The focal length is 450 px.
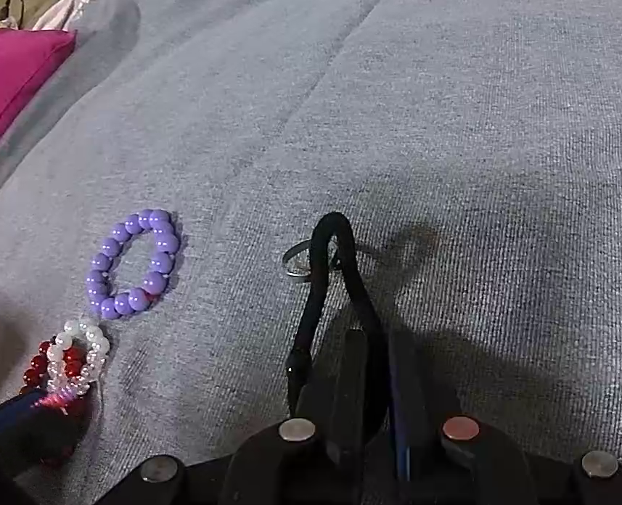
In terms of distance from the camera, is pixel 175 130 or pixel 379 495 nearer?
pixel 379 495

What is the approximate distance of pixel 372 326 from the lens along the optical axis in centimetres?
12.9

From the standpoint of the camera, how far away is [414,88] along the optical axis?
193 mm

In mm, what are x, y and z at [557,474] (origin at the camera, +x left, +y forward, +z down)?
(-46, 70, 45)

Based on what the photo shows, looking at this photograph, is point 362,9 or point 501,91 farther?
point 362,9

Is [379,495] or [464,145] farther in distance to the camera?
[464,145]

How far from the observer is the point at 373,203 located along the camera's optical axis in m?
0.16

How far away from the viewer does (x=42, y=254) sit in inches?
10.22

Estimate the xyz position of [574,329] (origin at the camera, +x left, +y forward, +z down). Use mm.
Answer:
(-73, 108, 23)

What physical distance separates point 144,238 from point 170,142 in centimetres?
7.4

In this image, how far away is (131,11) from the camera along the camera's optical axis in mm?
444

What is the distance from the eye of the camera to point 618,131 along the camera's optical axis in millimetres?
135

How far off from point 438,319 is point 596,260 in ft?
0.17

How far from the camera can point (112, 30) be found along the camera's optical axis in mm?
438

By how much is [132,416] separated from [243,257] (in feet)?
0.25

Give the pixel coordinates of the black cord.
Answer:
(332,268)

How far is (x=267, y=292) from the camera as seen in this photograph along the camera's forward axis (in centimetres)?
15.8
